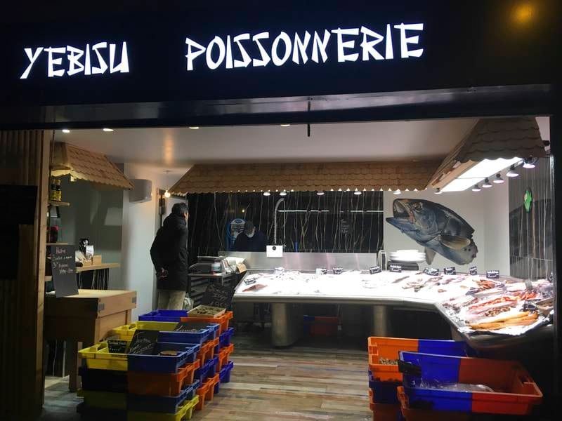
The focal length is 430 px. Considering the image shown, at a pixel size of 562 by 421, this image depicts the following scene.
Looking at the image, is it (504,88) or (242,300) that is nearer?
(504,88)

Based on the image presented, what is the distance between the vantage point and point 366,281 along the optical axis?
6418 mm

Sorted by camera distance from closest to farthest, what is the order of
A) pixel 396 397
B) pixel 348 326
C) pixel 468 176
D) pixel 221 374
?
pixel 396 397
pixel 221 374
pixel 468 176
pixel 348 326

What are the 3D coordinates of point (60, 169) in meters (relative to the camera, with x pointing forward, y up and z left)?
(6.14, 0.59, 3.14)

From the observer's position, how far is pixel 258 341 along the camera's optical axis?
6809mm

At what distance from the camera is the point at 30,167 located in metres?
3.75

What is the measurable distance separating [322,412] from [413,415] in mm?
1571

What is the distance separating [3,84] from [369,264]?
6.63 m

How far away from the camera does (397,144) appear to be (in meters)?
6.28

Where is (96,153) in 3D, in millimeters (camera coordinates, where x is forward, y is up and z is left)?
(7121, 947, 3051)

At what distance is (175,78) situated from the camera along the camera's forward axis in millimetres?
2324

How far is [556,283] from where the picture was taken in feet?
6.96

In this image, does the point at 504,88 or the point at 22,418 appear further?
the point at 22,418

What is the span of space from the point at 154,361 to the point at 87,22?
249cm

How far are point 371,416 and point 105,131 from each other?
4.62m

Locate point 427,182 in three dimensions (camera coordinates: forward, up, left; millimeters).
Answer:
(7270, 481, -2474)

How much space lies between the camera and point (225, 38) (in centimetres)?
228

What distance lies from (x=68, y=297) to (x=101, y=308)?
36 centimetres

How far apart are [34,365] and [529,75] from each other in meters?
4.23

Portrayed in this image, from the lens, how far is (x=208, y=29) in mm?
2311

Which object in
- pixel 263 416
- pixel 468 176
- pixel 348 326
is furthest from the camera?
pixel 348 326

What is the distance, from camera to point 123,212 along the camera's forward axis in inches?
311

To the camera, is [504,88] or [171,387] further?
[171,387]
